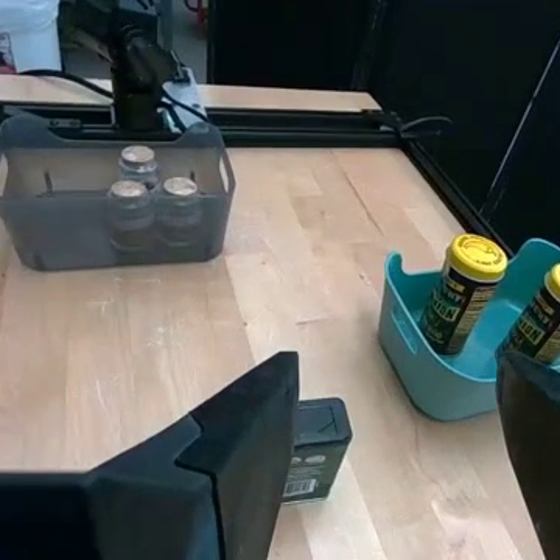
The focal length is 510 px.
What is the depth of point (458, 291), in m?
0.414
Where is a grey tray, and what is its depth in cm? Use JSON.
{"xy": [52, 171], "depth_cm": 50.6}
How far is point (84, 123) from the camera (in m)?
0.597
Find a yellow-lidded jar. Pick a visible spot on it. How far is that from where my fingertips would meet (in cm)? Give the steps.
Where the fingertips would meet: pixel (397, 369), depth: about 10.9 cm
Yellow-lidded jar: pixel (476, 262), depth: about 39.8 cm
Forward = object depth - fingertip depth = 39.8 - 10.9 = 28.9 cm
Right of the fingertips: about 9.0 cm
Down from the fingertips: about -3.5 cm
Straight-line distance = sqrt(forward^2 + right^2 + down^2) = sqrt(28.9^2 + 9.0^2 + (-3.5)^2) = 30.5 cm
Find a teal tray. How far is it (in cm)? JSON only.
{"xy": [448, 381], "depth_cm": 37.1}
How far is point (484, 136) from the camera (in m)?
1.572
